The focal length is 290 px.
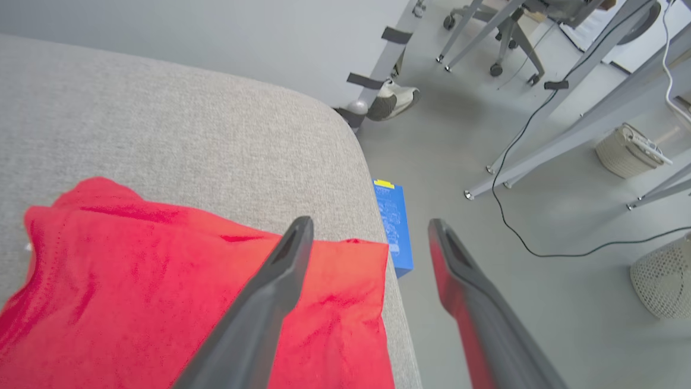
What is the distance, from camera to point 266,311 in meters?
0.073

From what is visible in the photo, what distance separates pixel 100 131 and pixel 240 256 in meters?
0.148

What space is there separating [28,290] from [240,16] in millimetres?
397

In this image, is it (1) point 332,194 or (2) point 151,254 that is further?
(1) point 332,194

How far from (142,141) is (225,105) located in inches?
3.50

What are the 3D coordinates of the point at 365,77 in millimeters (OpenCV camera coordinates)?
(35, -206, 515)

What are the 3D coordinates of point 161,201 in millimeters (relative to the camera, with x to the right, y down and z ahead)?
(-133, 5, 215)

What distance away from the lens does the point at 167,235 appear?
0.584 ft

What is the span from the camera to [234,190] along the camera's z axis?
0.814ft

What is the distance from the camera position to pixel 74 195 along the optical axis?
0.546ft

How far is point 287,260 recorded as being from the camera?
87 mm

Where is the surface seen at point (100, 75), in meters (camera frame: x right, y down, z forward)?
(-0.212, -0.103, 0.253)

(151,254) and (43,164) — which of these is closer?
(151,254)

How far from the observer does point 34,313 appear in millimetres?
130

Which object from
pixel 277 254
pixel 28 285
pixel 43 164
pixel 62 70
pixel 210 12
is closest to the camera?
pixel 277 254

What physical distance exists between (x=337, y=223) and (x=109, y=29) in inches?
16.29

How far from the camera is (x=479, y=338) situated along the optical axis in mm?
65

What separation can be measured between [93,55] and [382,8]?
347 millimetres

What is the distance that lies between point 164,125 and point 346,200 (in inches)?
6.93

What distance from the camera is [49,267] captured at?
140 mm

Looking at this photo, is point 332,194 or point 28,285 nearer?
point 28,285

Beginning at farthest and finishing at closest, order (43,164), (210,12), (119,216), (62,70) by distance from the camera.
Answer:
(210,12) → (62,70) → (43,164) → (119,216)

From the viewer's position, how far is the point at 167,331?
15.3 cm
